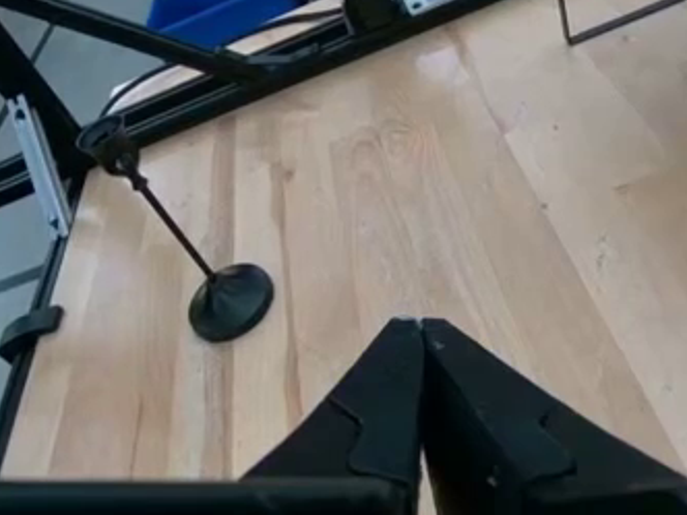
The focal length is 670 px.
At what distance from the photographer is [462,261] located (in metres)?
0.45

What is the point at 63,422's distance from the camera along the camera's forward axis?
0.49 meters

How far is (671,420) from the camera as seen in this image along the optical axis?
12.98 inches

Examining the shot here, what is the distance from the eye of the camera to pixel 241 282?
507 mm

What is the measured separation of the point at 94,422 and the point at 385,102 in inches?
14.52

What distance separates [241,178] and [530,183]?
27.4cm

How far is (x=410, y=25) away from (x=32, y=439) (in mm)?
512

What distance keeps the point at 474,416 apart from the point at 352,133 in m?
0.55

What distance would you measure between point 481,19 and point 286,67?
206mm

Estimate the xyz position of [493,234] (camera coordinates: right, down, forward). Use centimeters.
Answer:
(10.3, -1.6, 45.8)

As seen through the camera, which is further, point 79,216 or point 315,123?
point 79,216

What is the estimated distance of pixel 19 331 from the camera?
579 mm

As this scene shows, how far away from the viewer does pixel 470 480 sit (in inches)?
2.94

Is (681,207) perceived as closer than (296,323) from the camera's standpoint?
Yes

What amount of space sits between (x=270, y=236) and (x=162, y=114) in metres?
0.28

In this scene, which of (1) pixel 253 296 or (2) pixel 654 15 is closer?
(1) pixel 253 296

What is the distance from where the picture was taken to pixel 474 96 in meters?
0.58

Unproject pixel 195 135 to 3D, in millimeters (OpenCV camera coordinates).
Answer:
(-160, -133, 719)

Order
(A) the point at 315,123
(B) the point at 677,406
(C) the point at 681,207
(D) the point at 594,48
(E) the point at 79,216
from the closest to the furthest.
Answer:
(B) the point at 677,406, (C) the point at 681,207, (D) the point at 594,48, (A) the point at 315,123, (E) the point at 79,216

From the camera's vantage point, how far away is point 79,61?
3271mm

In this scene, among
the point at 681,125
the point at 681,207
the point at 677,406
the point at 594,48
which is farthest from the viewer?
the point at 594,48

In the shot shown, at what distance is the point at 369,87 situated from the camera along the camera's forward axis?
2.139 feet

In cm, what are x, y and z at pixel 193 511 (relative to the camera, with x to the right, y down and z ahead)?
(-0.8, 1.3, 3.5)
